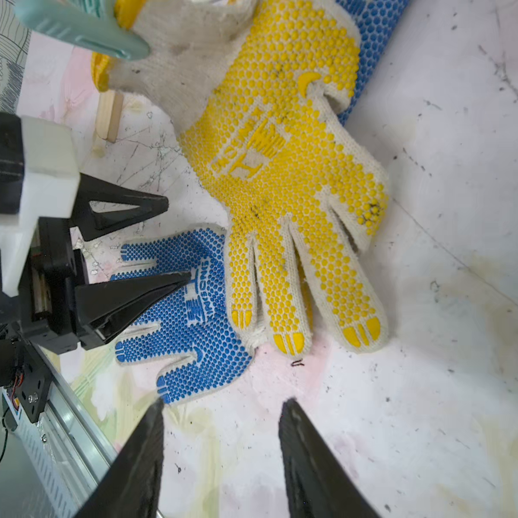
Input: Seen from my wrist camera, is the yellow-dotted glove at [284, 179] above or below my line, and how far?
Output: Jog 1.8 inches up.
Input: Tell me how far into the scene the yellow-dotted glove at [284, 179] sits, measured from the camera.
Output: The camera is 7.2 inches from the yellow-dotted glove at [284, 179].
